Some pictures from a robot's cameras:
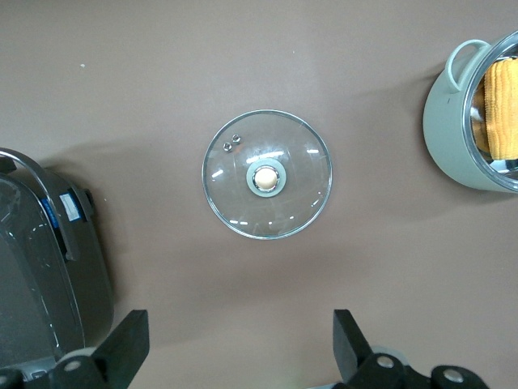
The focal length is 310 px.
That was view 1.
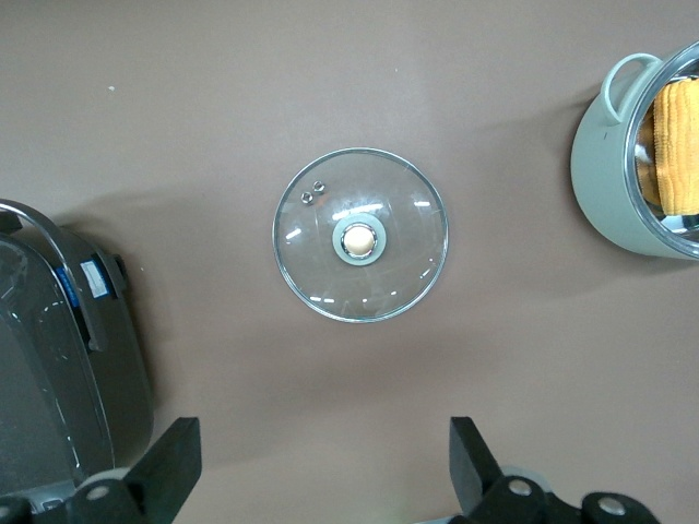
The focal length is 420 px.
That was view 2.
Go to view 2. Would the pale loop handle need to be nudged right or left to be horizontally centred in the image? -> left
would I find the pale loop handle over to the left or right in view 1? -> right
